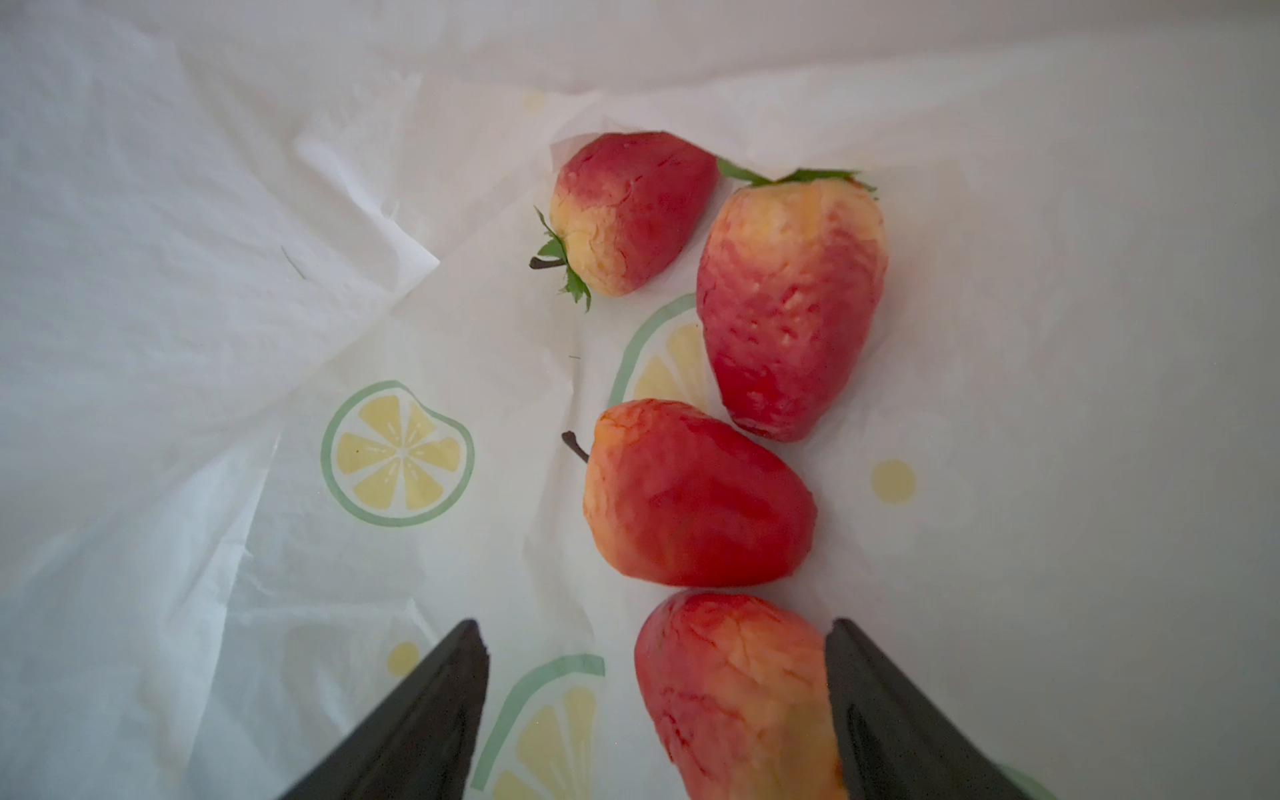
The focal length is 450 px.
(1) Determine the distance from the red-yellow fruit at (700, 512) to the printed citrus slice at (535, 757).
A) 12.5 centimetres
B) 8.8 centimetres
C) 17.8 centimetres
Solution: A)
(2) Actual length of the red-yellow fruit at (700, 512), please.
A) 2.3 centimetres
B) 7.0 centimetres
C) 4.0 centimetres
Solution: B)
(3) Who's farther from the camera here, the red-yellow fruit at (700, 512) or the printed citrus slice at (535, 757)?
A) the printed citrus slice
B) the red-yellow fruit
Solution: A)
